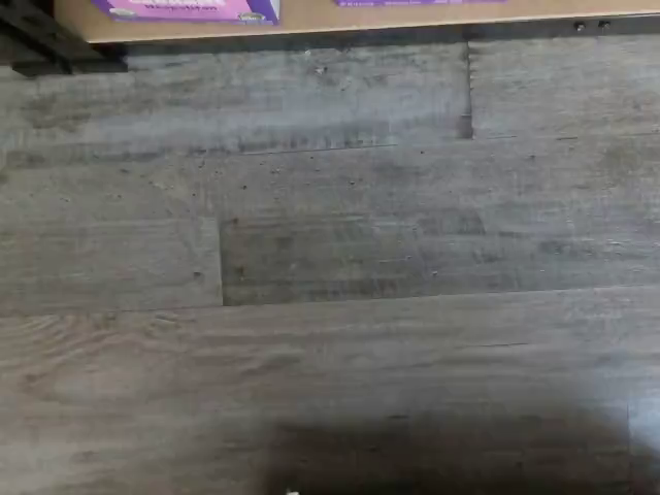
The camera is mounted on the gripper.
what is distance of the spot at [348, 271] to the camera
In m, please. Answer: ~0.579 m.
So how far is the spot at [211, 266] from the spot at [38, 172]? In m, please. Answer: ~0.190 m.
Judging from the image, how far is the spot at [348, 271] from the spot at [156, 84]? In m, please. Answer: ~0.255 m.
What's the range from the camera to the spot at [200, 77]? In m, please. Answer: ~0.590 m.
What's the length of the vector from the spot at [122, 366] to the spot at [200, 77]? In m, please. Answer: ~0.284 m.
How far is the spot at [122, 366] from where the picture was taken? In m, please. Answer: ~0.595 m.
How far does the camera sit from the spot at [156, 84]? In m, please. Answer: ~0.593 m.
depth of the spot at [167, 476]
In m, please. Answer: ~0.592 m.
